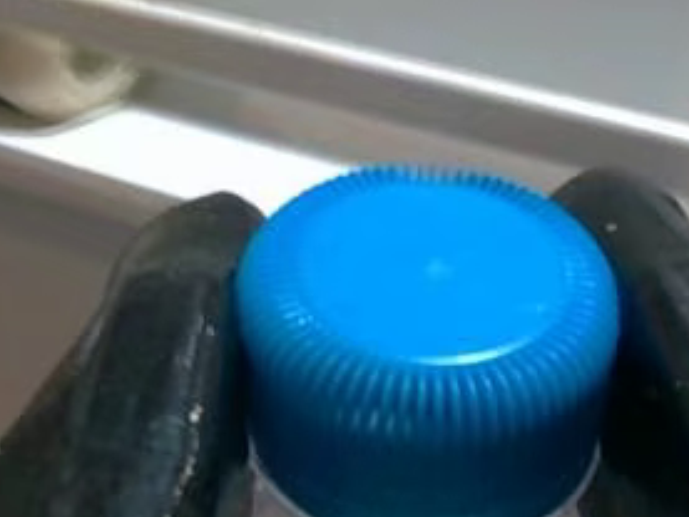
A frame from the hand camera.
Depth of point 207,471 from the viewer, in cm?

6.6 centimeters

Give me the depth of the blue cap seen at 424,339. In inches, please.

2.7 inches

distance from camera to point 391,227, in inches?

3.1 inches

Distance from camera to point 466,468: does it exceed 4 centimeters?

yes

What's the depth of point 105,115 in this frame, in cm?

28.8 centimeters

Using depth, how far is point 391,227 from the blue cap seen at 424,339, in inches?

0.5 inches

